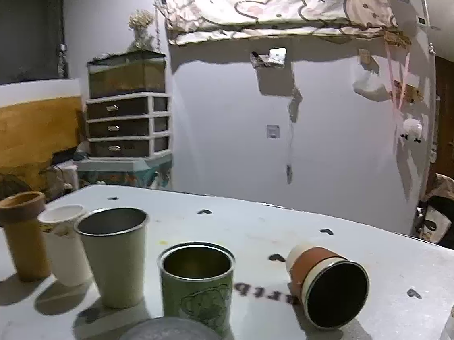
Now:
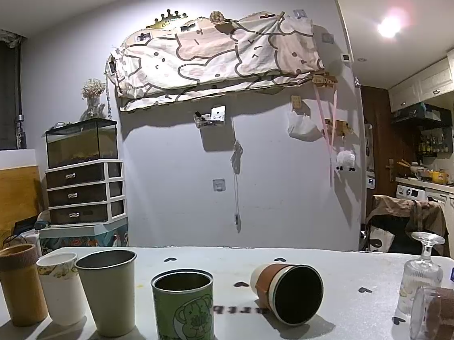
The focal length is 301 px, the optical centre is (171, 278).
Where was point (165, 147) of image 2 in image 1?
[217, 85]
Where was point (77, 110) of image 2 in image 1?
[125, 40]
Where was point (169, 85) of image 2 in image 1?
[224, 21]
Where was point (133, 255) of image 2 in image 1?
[145, 217]
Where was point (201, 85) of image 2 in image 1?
[260, 24]
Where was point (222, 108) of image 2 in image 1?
[283, 50]
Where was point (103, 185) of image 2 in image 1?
[146, 120]
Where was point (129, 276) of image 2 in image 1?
[138, 243]
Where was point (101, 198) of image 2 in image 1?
[144, 133]
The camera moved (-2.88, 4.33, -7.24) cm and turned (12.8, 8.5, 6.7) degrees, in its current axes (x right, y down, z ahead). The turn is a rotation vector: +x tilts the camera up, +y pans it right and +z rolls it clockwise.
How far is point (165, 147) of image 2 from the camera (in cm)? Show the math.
In image 1: (217, 85)
Lens distortion: too large to triangulate
Depth by eye: about 128.5 cm
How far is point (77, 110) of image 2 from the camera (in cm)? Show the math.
In image 1: (125, 40)
Lens distortion: too large to triangulate
Depth by eye: about 132.0 cm
